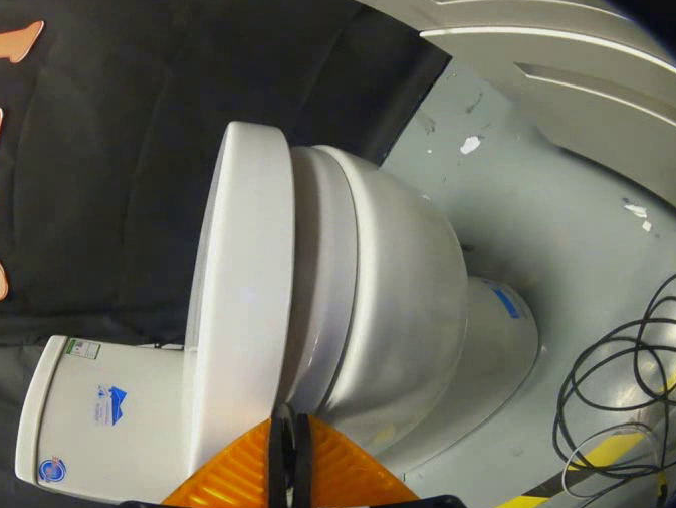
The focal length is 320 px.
Need depth of the tank at [89, 414] from the camera.
A: 29.9 inches
B: 13.9 inches
-> B
Let me know the depth of the floor at [541, 208].
A: 41.8 inches
B: 28.6 inches
C: 19.6 inches
-> C
Is the surface at [81, 334] or the surface at [37, 402] the nearer one?
A: the surface at [37, 402]
B: the surface at [81, 334]
-> A
i need the depth for the surface at [510, 486]
A: 17.9 inches
B: 12.6 inches
C: 8.9 inches
D: 25.5 inches
-> B
